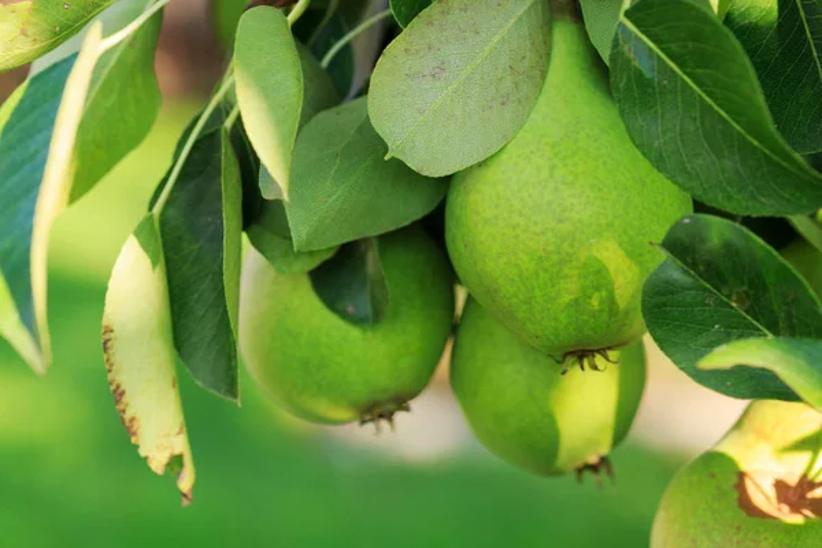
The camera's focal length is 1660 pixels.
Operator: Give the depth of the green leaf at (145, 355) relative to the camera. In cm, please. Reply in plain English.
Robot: In this image, the depth of the green leaf at (145, 355) is roughly 45.5 centimeters.
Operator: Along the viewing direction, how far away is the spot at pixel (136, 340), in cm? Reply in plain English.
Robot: From the viewpoint of this photo, the spot at pixel (136, 340) is 45.7 centimeters away.
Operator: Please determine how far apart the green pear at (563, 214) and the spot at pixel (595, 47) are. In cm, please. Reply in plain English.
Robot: The distance separating the green pear at (563, 214) and the spot at pixel (595, 47) is roughly 4.9 centimeters.
